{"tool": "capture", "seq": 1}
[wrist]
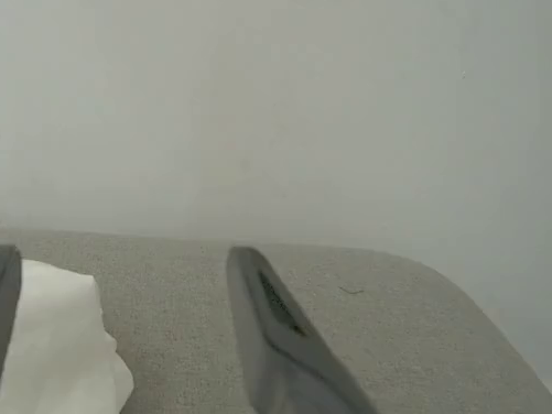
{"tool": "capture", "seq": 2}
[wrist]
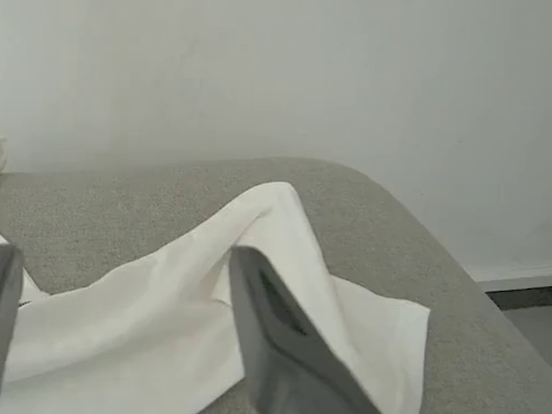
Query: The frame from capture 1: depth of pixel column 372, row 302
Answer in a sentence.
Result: That's 45.6 cm.
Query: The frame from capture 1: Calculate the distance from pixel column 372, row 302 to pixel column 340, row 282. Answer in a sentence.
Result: I get 3.0 cm.
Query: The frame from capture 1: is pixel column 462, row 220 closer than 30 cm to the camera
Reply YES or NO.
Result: NO
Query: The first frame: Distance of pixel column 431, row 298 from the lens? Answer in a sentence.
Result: Its depth is about 48.7 cm.
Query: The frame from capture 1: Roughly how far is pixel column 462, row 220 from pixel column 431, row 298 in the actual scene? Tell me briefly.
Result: About 20.6 cm.
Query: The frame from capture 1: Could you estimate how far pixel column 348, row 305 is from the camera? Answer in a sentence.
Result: Pixel column 348, row 305 sits about 44.4 cm away.
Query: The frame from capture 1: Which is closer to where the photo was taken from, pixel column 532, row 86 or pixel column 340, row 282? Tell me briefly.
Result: Going with pixel column 340, row 282.
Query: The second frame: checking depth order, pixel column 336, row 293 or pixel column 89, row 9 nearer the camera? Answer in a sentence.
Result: Pixel column 336, row 293 is in front.
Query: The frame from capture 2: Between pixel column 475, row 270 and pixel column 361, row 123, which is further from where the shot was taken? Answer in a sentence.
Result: I think pixel column 475, row 270.
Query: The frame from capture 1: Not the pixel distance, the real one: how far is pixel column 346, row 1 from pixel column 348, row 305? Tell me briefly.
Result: Just about 26.9 cm.
